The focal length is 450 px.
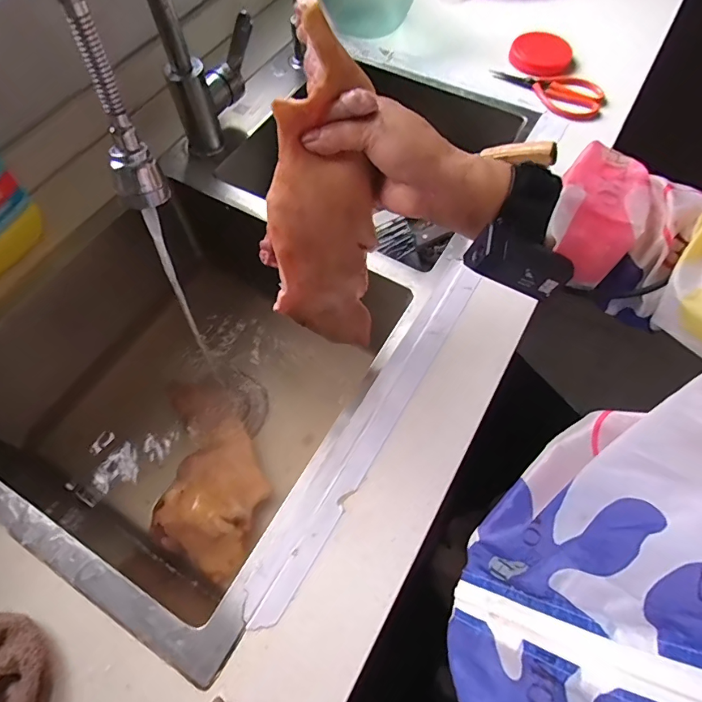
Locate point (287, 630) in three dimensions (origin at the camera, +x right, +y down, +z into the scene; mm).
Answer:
(-49, 216, 351)

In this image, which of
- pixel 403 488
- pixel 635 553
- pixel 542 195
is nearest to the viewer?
pixel 635 553

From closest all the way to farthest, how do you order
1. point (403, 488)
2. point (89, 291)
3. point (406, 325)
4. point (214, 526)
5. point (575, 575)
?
point (575, 575) → point (403, 488) → point (406, 325) → point (214, 526) → point (89, 291)

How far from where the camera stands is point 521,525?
345mm

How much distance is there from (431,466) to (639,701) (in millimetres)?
220

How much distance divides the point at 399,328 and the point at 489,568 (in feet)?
0.79

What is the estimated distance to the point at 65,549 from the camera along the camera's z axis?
1.228 feet

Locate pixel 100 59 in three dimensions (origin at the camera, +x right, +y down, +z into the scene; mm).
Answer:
(-161, -188, 292)

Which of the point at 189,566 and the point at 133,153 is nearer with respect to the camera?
the point at 133,153

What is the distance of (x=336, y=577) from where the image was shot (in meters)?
0.37

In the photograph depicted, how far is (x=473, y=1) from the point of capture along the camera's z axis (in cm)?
73.7

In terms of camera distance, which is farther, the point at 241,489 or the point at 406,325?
the point at 241,489

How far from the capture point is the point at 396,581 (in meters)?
0.36

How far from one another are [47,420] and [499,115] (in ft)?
2.41

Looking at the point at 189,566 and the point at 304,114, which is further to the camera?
the point at 189,566

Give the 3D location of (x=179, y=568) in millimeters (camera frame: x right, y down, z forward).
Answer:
(-199, 252, 524)

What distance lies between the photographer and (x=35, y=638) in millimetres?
336

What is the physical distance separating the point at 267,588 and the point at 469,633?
159 mm

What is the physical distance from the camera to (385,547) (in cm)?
37.6

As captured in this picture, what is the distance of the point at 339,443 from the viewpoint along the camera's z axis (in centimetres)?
41.3

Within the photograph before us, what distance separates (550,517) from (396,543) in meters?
0.13

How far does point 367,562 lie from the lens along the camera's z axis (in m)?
0.37

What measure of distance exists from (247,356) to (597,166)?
463 mm
